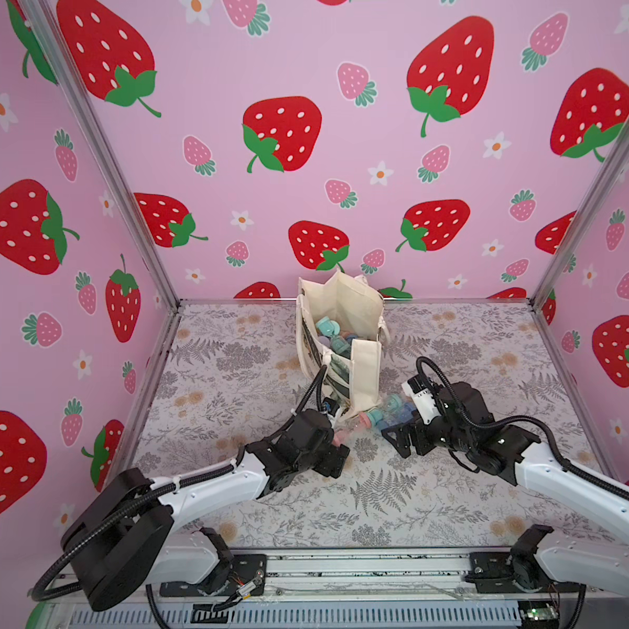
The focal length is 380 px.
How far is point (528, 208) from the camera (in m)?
1.033
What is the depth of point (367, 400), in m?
0.987
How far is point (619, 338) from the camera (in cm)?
91.3
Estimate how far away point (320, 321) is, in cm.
96.4
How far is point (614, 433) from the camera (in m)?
0.935
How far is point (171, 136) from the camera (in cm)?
88.2
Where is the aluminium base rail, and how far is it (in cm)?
(305, 589), 74.3 cm
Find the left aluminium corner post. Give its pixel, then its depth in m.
(88, 114), 0.809 m
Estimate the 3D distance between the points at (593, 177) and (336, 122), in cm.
65.6
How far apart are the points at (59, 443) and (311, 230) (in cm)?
77.5
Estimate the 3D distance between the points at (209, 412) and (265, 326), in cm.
31.5
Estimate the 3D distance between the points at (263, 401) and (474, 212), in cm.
76.1
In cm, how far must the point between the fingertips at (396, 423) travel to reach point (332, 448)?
15.3
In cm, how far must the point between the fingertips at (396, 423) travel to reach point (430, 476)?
17.4
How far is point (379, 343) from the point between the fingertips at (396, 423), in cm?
17.7
